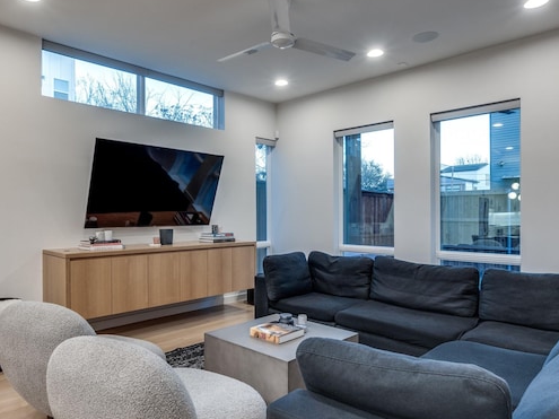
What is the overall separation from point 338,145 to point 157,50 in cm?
254

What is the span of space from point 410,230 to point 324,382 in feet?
11.7

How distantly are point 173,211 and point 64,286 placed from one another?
158cm

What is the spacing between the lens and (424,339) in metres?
3.05

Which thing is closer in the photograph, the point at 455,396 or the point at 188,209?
the point at 455,396

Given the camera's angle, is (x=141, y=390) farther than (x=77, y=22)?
No

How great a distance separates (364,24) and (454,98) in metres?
1.41

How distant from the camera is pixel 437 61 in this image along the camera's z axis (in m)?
4.48

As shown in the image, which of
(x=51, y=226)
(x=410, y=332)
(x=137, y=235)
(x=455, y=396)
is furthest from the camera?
(x=137, y=235)

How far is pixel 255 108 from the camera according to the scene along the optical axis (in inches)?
226

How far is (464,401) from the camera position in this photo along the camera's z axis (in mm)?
1063

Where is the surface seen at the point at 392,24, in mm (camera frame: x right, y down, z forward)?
(948, -1566, 3580)

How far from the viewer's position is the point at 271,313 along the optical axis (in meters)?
3.97

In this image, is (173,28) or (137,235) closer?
(173,28)

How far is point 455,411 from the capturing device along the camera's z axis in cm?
108

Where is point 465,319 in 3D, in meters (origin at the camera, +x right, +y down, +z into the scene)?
(1.44, 0.85, 3.28)

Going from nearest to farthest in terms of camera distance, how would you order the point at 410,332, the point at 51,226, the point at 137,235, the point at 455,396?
the point at 455,396, the point at 410,332, the point at 51,226, the point at 137,235

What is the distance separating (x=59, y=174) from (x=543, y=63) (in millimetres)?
4557

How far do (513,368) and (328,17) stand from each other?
282 cm

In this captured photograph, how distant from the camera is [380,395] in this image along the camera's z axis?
1195mm

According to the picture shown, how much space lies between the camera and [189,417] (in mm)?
1234

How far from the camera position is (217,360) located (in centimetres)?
268

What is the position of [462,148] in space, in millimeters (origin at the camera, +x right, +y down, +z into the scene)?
(1906, -637, 4456)
